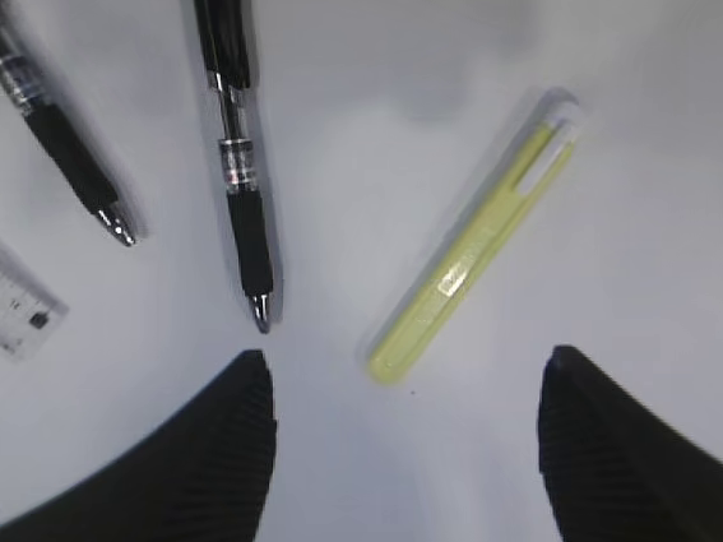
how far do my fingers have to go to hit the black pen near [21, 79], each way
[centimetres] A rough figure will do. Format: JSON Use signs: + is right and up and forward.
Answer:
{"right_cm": -13, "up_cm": 3, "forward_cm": 12}
